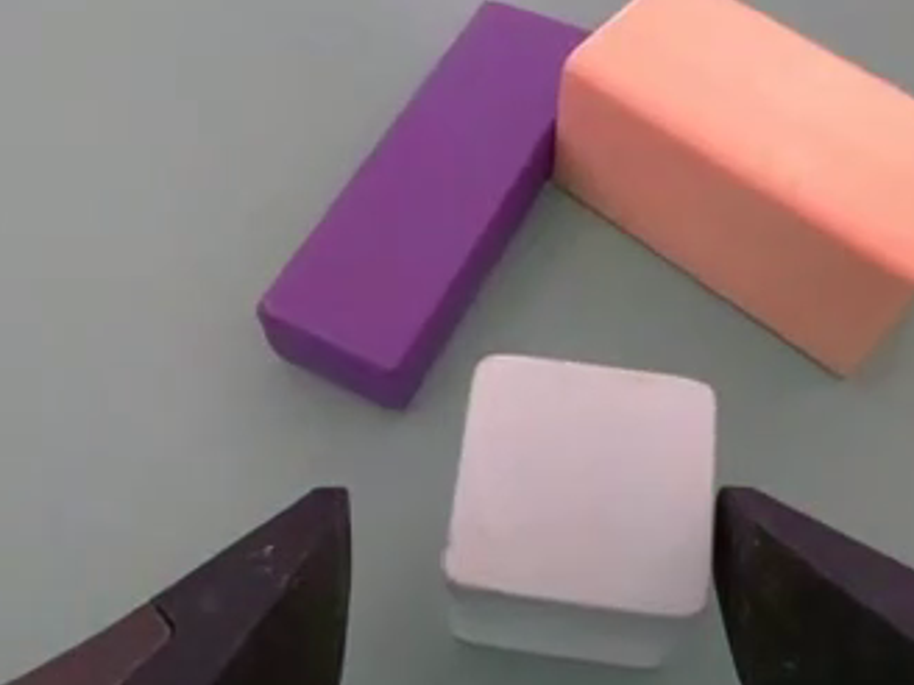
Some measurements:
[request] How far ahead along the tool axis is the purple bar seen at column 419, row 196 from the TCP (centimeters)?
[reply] about 4.6cm
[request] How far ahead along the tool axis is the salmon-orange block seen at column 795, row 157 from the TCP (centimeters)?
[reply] about 3.1cm
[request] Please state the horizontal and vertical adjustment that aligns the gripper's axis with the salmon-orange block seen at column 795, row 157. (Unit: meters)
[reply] right: 0.037m, up: 0.043m
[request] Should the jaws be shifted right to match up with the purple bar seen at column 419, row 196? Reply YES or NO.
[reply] NO
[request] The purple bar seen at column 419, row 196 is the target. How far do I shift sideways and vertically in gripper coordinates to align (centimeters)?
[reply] left: 1.5cm, up: 3.5cm
